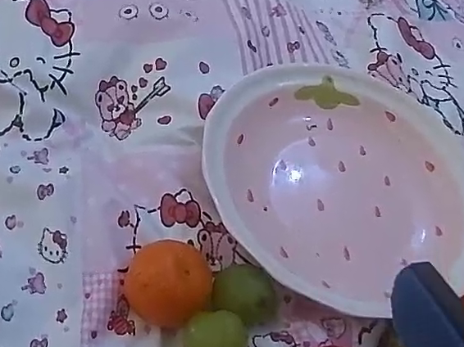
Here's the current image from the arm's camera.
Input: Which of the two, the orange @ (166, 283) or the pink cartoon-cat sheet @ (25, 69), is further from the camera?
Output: The pink cartoon-cat sheet.
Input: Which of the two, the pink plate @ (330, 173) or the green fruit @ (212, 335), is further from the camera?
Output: The pink plate.
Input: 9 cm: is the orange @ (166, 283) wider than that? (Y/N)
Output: N.
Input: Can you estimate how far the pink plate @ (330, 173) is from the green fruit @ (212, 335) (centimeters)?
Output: Approximately 15.9 cm.
